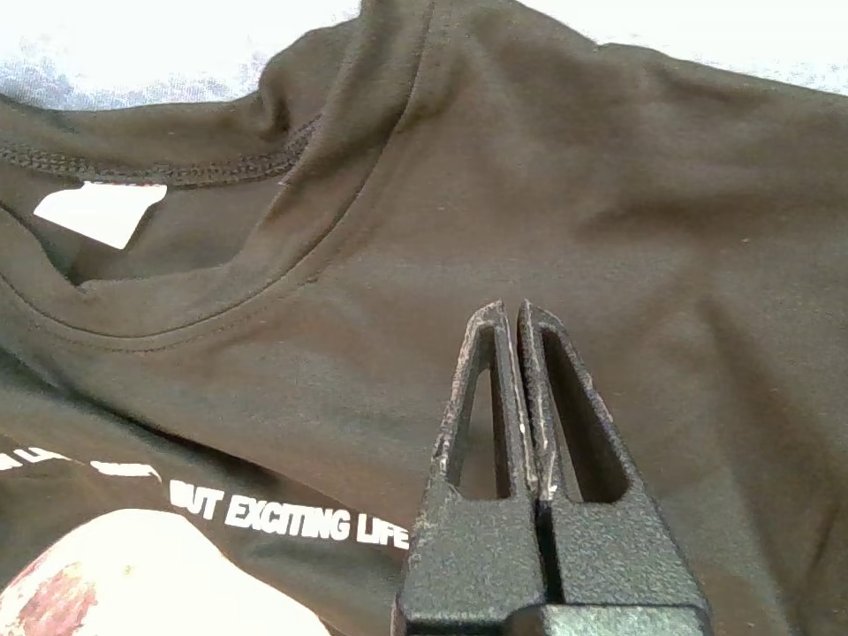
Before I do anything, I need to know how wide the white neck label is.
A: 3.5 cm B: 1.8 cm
B

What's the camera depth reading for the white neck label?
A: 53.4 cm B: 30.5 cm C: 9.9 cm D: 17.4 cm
D

